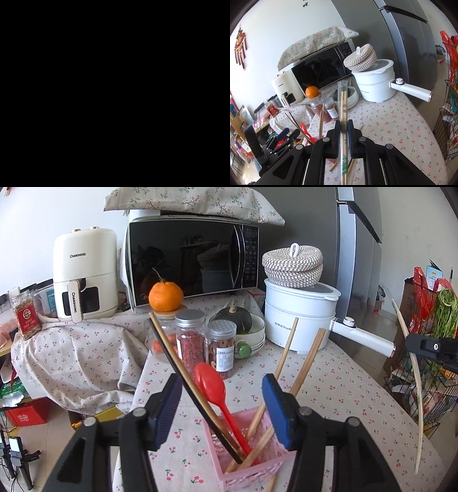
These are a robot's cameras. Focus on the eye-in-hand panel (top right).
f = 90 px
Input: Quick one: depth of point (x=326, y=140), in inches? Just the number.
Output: 2.8
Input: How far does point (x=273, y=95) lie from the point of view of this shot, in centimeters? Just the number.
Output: 79.0
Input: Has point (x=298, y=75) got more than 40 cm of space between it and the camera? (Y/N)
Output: Y
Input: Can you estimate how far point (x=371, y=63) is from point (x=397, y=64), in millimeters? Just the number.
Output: 243
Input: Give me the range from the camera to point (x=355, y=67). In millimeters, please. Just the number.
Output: 374
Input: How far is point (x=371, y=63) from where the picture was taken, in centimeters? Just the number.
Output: 35.4
